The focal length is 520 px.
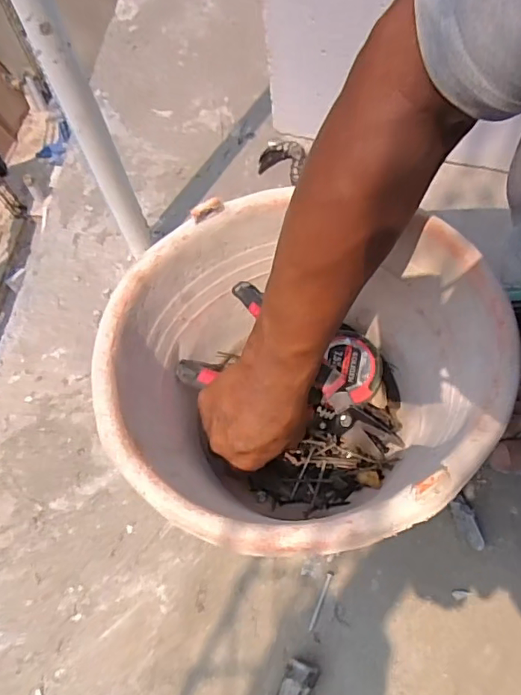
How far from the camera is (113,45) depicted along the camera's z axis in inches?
34.09

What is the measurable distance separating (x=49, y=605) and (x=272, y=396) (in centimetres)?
28.9

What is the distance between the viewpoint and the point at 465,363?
38.3 centimetres

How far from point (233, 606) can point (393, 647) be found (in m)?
0.141

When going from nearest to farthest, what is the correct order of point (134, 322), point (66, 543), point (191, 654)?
1. point (134, 322)
2. point (191, 654)
3. point (66, 543)

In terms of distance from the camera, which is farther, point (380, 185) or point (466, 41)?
point (380, 185)

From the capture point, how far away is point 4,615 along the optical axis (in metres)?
0.465

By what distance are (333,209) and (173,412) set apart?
0.218 metres

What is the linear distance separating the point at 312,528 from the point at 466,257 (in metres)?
0.223

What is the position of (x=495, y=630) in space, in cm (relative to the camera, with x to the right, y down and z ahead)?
(20.2, 24.4, 42.2)

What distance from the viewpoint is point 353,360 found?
0.475m

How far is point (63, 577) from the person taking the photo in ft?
1.561

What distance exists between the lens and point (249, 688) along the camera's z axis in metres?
0.416

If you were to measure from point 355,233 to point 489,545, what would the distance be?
332mm

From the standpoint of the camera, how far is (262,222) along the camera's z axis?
418mm

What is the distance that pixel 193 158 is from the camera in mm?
727

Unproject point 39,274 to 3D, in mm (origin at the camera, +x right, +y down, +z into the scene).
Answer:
(-265, -84, 655)

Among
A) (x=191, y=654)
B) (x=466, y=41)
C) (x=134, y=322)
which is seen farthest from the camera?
(x=191, y=654)

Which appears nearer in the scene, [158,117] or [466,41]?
[466,41]

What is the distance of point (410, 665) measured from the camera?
0.415 metres

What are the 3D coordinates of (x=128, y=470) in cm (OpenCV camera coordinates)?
(-7.9, 7.6, 31.7)

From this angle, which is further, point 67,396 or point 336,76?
point 336,76

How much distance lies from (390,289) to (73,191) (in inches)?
18.40
